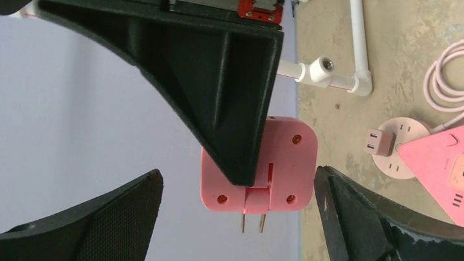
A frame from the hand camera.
Input: If the rule is 'grab the pink plug at pixel (280, 191) unless it is farther from the camera than the small plug at pixel (379, 140)', should the pink plug at pixel (280, 191) be grabbed?
Output: Yes.
Input: Of the small plug at pixel (379, 140) and the pink plug at pixel (280, 191), how many sit further right in the photo than the pink plug at pixel (280, 191): none or one?
Output: One.
Input: Annotating this image, I draw a line starting at the small plug at pixel (379, 140) and ending at the gripper. Does it head left or right?
Output: Left.
Input: Would the small plug at pixel (379, 140) need a longer hook than the pink plug at pixel (280, 191) to pull it in to the camera?
Output: Yes.
Input: With a dark bar growing down from the image's top, would the pink plug at pixel (280, 191) stay uncovered longer than the small plug at pixel (379, 140)?
Output: Yes.
